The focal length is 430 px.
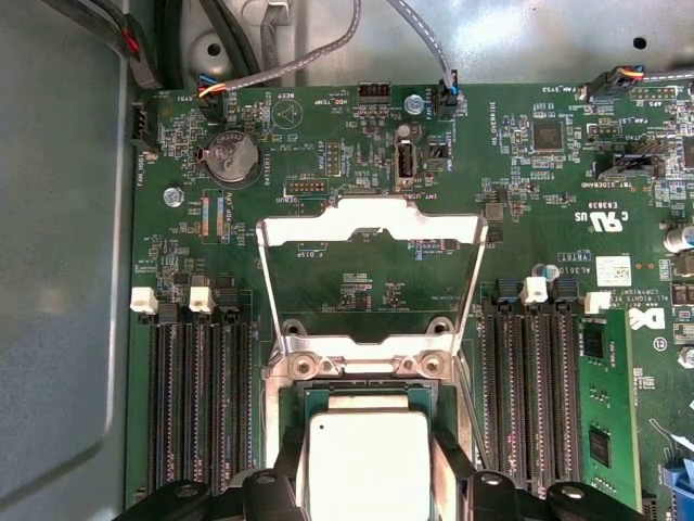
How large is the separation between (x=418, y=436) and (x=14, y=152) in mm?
147

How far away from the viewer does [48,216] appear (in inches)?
4.90

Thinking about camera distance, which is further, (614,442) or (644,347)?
(644,347)

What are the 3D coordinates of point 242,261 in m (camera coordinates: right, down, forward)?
(-0.040, -0.002, 0.165)

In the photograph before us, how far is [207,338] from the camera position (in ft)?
0.520

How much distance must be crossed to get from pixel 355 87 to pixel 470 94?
0.046 metres

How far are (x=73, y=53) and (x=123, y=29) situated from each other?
1.8 cm

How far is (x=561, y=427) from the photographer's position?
15.4 centimetres

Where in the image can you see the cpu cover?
[375,221]

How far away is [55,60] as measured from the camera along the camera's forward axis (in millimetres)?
128

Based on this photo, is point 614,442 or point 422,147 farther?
point 422,147

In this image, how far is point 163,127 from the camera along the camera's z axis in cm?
17.0

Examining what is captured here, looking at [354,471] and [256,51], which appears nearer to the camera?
[354,471]

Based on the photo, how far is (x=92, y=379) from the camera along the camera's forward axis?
14.4 cm

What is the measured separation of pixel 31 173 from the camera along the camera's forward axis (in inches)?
4.66

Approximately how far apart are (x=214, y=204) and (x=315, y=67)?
0.075 meters

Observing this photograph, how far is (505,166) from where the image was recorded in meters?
0.166

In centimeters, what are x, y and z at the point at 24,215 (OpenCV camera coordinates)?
(-8.8, -1.4, 11.6)
